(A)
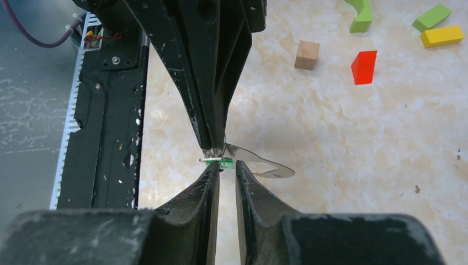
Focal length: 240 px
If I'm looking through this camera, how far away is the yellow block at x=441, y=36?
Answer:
0.361 m
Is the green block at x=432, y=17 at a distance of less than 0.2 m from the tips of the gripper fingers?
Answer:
no
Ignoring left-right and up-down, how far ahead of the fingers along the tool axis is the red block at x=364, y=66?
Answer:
0.221 m
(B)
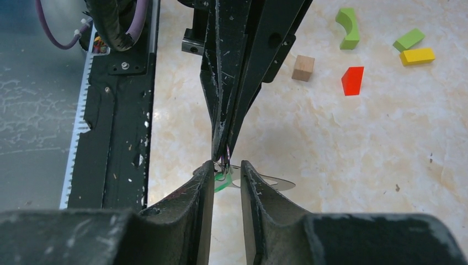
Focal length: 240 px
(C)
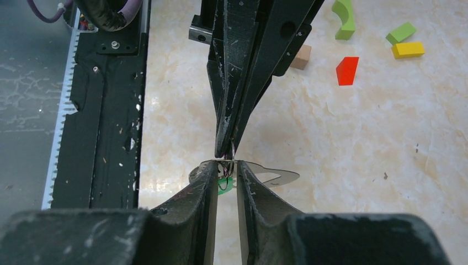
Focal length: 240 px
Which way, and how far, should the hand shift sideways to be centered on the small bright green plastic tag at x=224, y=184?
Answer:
left by 0.003 m
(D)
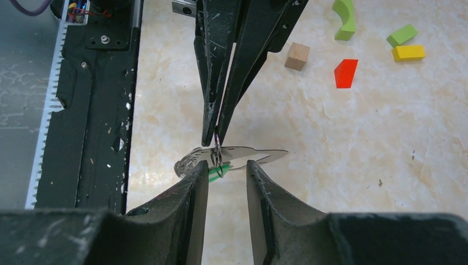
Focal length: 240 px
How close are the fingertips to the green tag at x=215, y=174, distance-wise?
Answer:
0.022 m
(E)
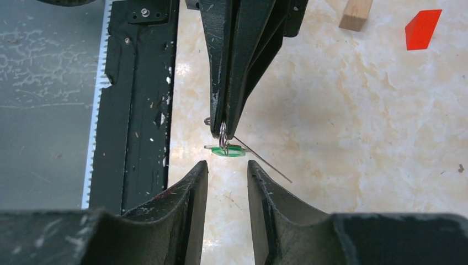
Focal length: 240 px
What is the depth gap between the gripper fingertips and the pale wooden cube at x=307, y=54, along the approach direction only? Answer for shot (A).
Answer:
0.237 m
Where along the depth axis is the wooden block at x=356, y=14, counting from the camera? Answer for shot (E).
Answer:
0.313 m
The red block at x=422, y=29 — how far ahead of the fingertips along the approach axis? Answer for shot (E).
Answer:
0.219 m
